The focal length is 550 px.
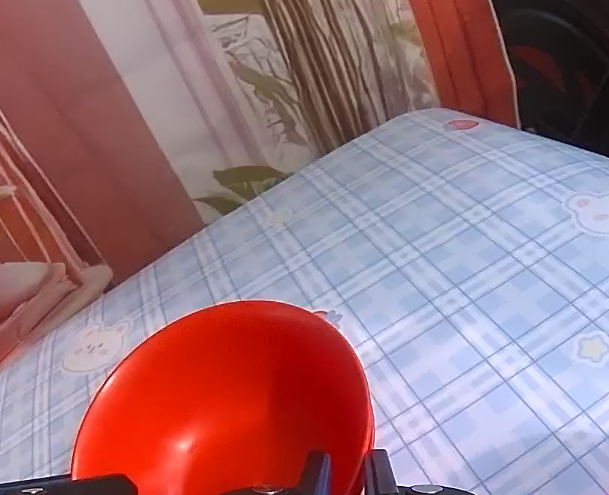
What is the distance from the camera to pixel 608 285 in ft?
0.82

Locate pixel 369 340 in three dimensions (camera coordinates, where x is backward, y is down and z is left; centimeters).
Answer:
(-28.6, 4.8, -3.3)

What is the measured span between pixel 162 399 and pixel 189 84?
0.38 metres

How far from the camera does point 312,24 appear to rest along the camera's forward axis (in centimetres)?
52.8

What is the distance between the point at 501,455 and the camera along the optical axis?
0.674ft

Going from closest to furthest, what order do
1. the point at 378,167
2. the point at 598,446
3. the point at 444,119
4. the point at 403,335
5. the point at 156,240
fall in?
the point at 598,446, the point at 403,335, the point at 378,167, the point at 444,119, the point at 156,240

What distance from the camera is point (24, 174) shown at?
49.6 cm

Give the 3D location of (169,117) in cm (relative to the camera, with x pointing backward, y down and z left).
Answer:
(-53.0, -12.8, 13.1)

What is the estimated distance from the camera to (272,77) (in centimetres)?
54.3

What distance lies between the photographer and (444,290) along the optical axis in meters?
0.29

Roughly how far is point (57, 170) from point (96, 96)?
81mm

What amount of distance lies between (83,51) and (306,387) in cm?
41.0

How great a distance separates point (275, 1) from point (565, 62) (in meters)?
0.38

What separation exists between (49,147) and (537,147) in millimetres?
426

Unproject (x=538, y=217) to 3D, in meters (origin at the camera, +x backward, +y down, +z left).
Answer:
(-0.308, -0.020, -0.134)

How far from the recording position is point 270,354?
206mm

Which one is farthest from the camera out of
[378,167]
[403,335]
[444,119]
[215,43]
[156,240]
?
[156,240]

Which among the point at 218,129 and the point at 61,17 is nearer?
the point at 61,17

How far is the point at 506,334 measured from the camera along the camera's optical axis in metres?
0.25

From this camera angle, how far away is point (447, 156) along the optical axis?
0.40 metres

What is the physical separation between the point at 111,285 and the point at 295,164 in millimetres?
236

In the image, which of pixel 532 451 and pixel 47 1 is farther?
pixel 47 1

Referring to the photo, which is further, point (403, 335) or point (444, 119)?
point (444, 119)
